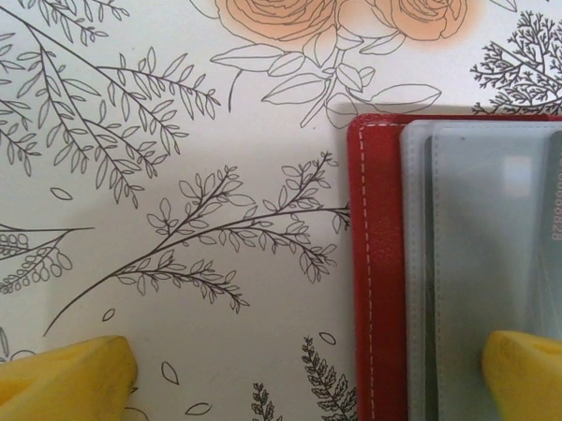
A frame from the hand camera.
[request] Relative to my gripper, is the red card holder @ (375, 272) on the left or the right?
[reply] My answer: right.
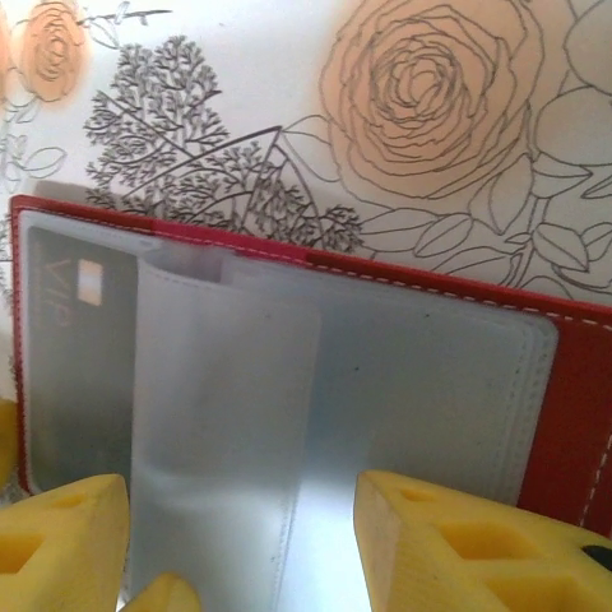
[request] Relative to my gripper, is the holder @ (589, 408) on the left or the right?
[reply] My answer: right.
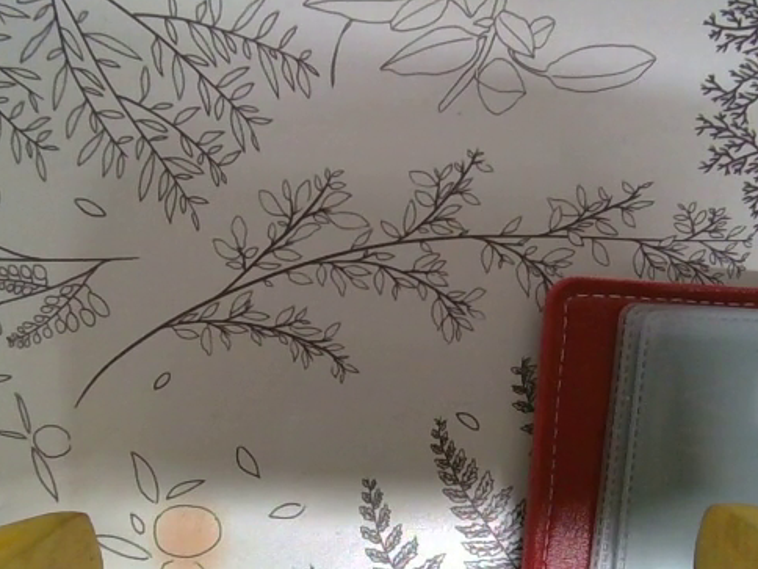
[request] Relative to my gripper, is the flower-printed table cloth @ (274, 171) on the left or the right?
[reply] My answer: left.
